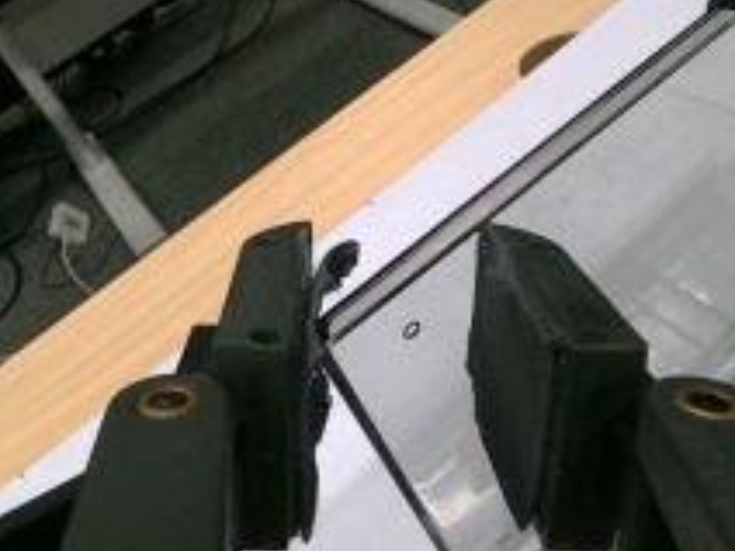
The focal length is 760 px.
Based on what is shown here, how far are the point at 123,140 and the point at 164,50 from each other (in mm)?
333

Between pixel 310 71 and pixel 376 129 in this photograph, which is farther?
pixel 310 71

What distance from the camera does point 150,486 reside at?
2.43 inches

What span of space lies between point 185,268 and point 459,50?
8.24 inches

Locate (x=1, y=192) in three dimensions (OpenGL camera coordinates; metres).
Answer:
(-0.826, 0.188, -1.669)

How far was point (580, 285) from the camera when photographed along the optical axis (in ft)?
0.300

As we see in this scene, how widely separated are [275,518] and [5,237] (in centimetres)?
165.4

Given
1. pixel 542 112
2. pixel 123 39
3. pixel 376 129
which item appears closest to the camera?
pixel 542 112

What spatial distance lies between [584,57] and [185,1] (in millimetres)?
1859

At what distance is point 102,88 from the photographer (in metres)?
1.858

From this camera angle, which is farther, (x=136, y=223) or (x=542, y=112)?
(x=136, y=223)

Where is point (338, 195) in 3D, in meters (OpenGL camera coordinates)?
(-0.016, 0.043, -0.406)

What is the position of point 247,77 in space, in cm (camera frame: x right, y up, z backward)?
(-27.2, 44.7, -169.6)

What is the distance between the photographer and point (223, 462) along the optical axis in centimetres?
6.6

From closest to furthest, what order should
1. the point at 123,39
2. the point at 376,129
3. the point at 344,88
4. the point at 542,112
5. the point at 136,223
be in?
the point at 542,112
the point at 376,129
the point at 136,223
the point at 344,88
the point at 123,39

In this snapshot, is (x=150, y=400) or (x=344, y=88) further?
(x=344, y=88)

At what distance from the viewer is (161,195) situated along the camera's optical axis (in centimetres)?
151.2

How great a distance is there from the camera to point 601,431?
8.1cm

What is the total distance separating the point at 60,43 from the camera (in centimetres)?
145.8

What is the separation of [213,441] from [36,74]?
1527mm

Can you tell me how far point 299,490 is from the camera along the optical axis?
0.283 ft

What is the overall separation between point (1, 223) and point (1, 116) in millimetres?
436

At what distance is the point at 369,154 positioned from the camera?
1.381 feet
